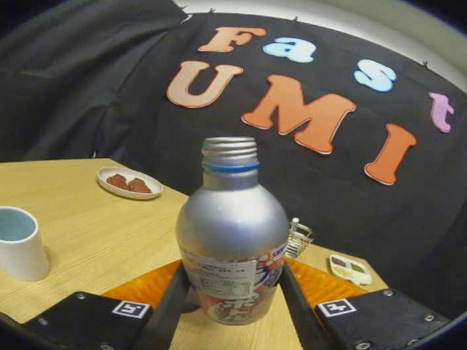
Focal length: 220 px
Relative to the bottle, the small plate at pixel [105, 172] in camera depth is farther.
Along the image's vertical axis, the bottle is displaced from the small plate at pixel [105, 172] in this direction: down.
Left/right direction to push the small plate at pixel [105, 172] to the bottle: right.
